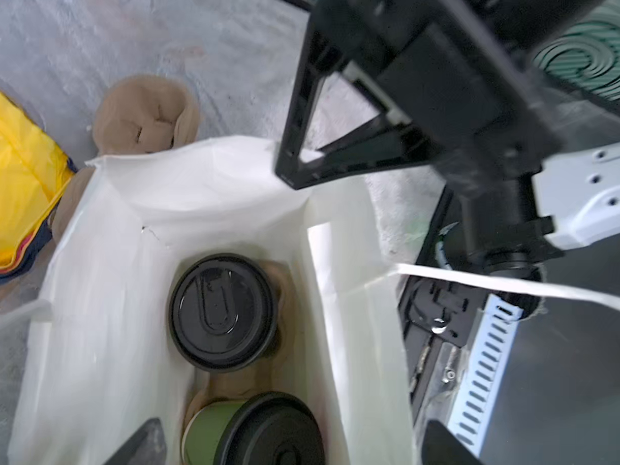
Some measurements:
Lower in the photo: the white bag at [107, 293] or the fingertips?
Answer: the fingertips
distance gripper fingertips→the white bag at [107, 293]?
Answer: 0.127 meters
